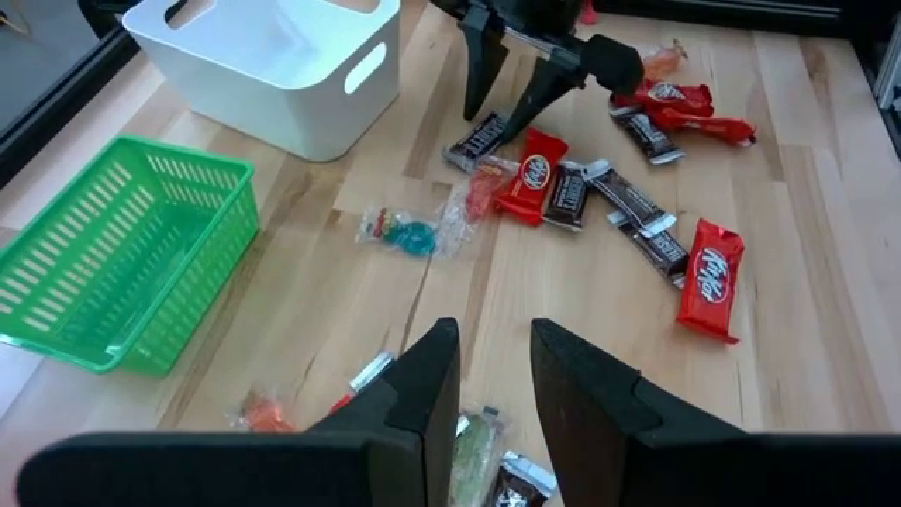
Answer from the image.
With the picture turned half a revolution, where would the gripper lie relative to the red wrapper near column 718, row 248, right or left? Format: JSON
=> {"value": "right"}
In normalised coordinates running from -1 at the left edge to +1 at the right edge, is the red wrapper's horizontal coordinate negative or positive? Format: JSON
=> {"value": "positive"}
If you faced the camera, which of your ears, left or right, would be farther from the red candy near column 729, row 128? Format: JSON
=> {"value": "right"}
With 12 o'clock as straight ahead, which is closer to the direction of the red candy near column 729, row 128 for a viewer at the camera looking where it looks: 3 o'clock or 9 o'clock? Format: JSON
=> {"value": "3 o'clock"}
